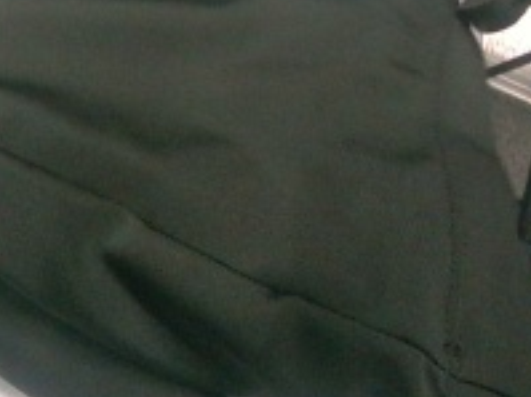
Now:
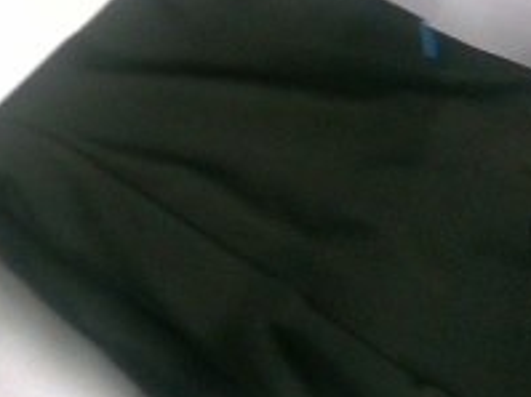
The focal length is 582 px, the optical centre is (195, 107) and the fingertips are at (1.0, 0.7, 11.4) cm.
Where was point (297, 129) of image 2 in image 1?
[145, 43]
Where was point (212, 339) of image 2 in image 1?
[28, 273]
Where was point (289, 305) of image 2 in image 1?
[121, 226]
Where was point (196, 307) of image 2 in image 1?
[8, 240]
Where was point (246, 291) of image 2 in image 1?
[70, 217]
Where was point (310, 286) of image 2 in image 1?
[147, 204]
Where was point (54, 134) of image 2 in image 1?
out of view
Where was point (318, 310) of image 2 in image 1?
[157, 229]
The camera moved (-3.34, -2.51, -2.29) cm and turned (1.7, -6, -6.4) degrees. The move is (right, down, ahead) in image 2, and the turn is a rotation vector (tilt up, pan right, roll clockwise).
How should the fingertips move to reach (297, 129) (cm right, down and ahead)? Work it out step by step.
Match in image 1: (145, 43)
Lens distortion: small
With the camera's turn undone = (145, 43) rotated by (-1.7, 6, 6.4) degrees = (212, 59)
Disparity in x = 212 - 297 = -85 px
Pixels from centre = 212 - 195 = 17 px
Depth = (focal length · move right - pixels from centre · move ahead) / disparity = (582 · (-3.34) - 17 · (-2.29)) / (-85) = (-1943.88 - (-38.93)) / (-85) = -1904.95 / (-85) = 22.4 cm
Right of the camera = (x - centre x) · depth / focal length = (297 - 195) · 22.4 / 582 = 3.9 cm
Down from the camera = (y - centre y) · depth / focal length = (129 - 107) · 22.4 / 582 = 0.8 cm
Offset = (right, down, depth) - fingertips = (3.9, 0.8, 22.4) - (1.0, 0.7, 11.4) = (2.9, 0.1, 11.0) cm
Between the fingers? no
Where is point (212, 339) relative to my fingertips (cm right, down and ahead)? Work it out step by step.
Match in image 1: (28, 273)
Lens distortion: small
With the camera's turn undone = (28, 273) rotated by (-1.7, 6, 6.4) degrees = (73, 271)
Disparity in x = 73 - 212 = -139 px
Pixels from centre = 73 - 195 = -122 px
Depth = (focal length · move right - pixels from centre · move ahead) / disparity = (582 · (-3.34) - (-122) · (-2.29)) / (-139) = (-1943.88 - 279.38) / (-139) = -2223.26 / (-139) = 16.0 cm
Right of the camera = (x - centre x) · depth / focal length = (212 - 195) · 16.0 / 582 = 0.5 cm
Down from the camera = (y - centre y) · depth / focal length = (339 - 107) · 16.0 / 582 = 6.4 cm
Offset = (right, down, depth) - fingertips = (0.5, 6.4, 16.0) - (1.0, 0.7, 11.4) = (-0.5, 5.7, 4.6) cm
Between the fingers? no
